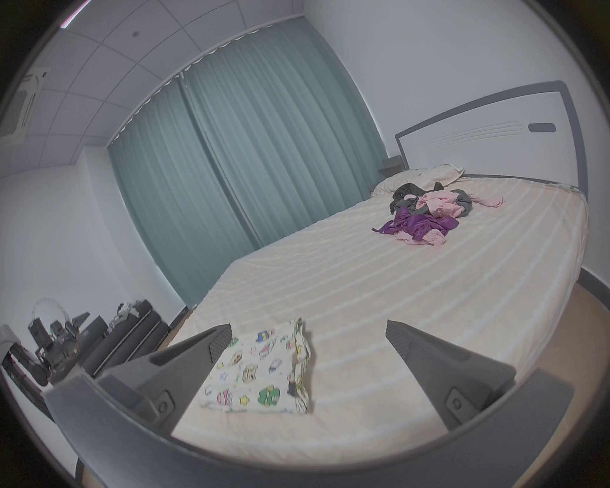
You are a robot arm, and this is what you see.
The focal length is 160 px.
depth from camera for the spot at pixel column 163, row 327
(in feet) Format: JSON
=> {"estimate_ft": 5.2}
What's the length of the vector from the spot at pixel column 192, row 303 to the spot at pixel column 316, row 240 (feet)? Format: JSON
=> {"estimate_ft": 7.2}
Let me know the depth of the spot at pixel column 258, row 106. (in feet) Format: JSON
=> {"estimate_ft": 4.4}
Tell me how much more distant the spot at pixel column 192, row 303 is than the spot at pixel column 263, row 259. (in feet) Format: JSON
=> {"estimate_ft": 2.9}
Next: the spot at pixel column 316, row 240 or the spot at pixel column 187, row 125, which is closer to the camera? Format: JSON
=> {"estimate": "spot at pixel column 316, row 240"}
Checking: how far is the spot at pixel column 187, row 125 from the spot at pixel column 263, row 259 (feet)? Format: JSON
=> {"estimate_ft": 5.8}
